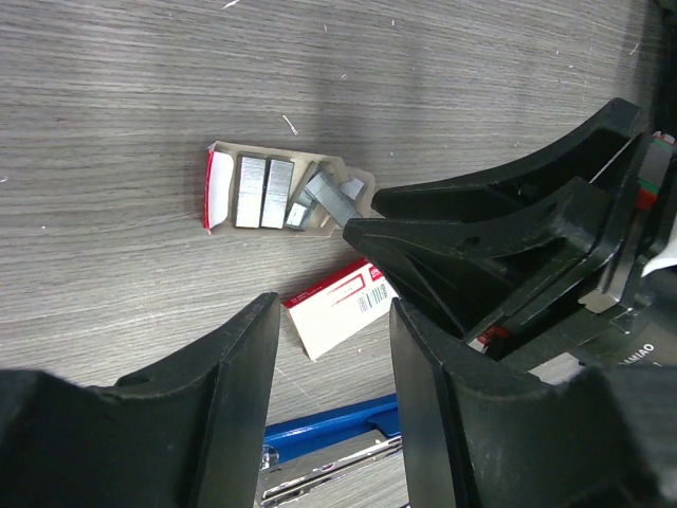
1. Compute the depth of the red-and-white cardboard box at x=340, y=306 in camera coordinates.
A: 830 millimeters
B: 1542 millimeters
C: 447 millimeters
D: 241 millimeters
D
2. Lateral shift needed to align the end effector with the red-and-white cardboard box at x=340, y=306 in mm?
3 millimeters to the right
